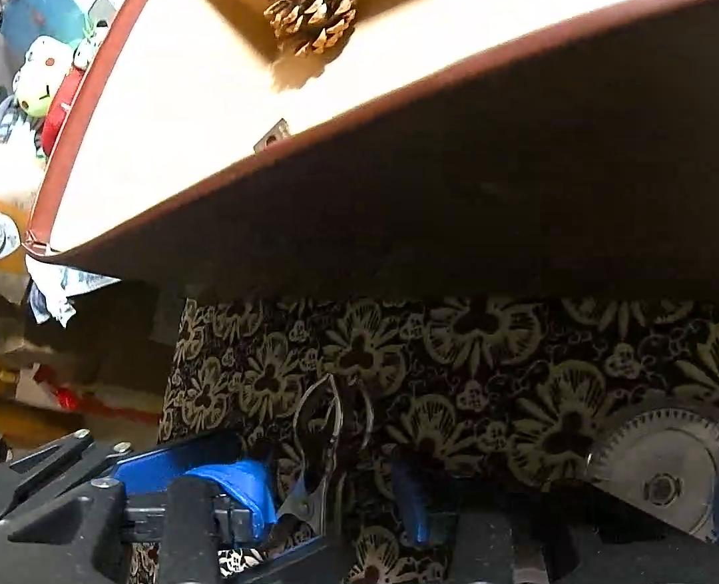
depth at the surface at (480, 353)	15.6 cm
the surface at (281, 75) farther than the surface at (255, 442) by	8.0 cm
lens-to-surface at (326, 12) distance	23.3 cm
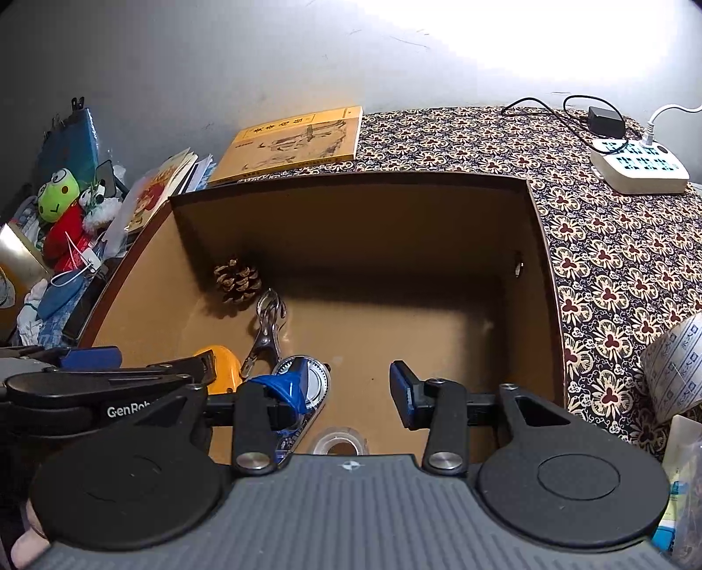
depth at the surface at (229, 108)	54.8 cm
lens-to-surface at (463, 40) distance	40.6 cm
